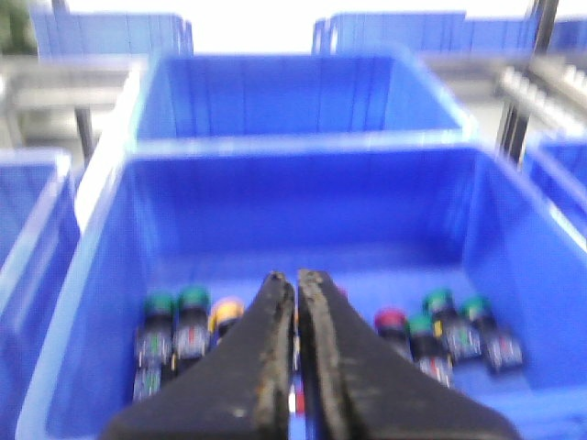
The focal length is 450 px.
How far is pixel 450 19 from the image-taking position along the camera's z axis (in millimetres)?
1519

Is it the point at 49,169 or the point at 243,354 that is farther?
the point at 49,169

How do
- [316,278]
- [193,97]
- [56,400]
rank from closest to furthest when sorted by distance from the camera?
1. [316,278]
2. [56,400]
3. [193,97]

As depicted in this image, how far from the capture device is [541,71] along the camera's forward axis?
1.18m

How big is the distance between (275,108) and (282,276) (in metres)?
0.73

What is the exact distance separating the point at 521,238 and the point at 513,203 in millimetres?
38

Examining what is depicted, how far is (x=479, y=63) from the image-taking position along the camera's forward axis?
1206 millimetres

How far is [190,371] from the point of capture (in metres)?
0.07

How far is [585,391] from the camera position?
28.6cm

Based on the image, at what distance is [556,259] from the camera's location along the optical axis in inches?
16.21

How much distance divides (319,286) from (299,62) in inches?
28.46

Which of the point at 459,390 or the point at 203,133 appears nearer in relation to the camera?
the point at 459,390

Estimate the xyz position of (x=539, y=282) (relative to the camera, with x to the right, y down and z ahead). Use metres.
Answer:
(0.237, 0.080, 0.437)

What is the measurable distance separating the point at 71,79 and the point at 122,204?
76.6 centimetres

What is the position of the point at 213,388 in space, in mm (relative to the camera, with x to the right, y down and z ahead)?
(-12, 27, 64)

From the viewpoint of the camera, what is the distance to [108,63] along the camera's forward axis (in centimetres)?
109.1

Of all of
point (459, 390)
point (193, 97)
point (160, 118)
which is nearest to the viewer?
point (459, 390)

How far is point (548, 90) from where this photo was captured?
115.4cm

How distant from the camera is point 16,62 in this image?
42.78 inches

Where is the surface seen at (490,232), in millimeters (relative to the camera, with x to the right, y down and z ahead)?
(225, 38, 519)

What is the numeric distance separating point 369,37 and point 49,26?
100.4 centimetres

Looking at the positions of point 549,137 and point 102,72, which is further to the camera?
point 102,72

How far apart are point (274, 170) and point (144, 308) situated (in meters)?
0.21
